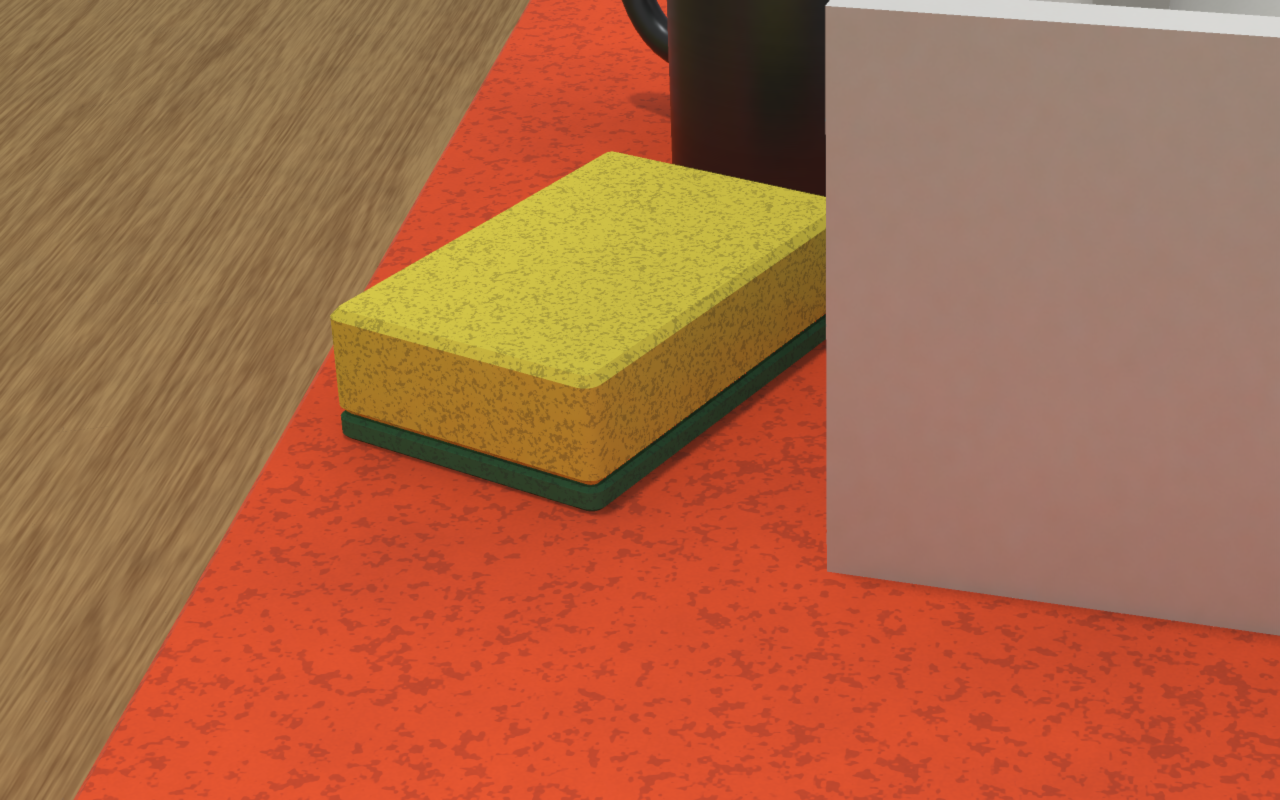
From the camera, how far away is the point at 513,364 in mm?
519

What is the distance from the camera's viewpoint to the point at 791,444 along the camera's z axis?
0.547m

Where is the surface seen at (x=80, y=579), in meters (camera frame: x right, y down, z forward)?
(-0.427, 0.137, 1.866)

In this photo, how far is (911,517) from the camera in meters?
0.486

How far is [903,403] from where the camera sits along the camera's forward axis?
1.559 ft

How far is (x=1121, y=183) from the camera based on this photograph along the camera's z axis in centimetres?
44.0

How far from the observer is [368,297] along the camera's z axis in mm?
549

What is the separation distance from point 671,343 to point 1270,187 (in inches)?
5.76

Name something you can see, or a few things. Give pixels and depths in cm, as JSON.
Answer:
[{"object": "sponge", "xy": [586, 328], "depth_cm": 53.0}]

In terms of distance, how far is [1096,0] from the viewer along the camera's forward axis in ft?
2.244

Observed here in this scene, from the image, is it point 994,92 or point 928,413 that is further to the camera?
point 928,413

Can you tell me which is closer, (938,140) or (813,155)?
(938,140)

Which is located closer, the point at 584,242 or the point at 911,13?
the point at 911,13

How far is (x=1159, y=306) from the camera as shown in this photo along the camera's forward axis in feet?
1.472

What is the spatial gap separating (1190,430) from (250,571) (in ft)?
0.632

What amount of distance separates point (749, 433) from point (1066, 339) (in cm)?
11.1

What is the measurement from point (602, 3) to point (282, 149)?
6.125 ft

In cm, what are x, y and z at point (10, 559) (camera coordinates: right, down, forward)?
(-48.9, 12.4, 189.6)
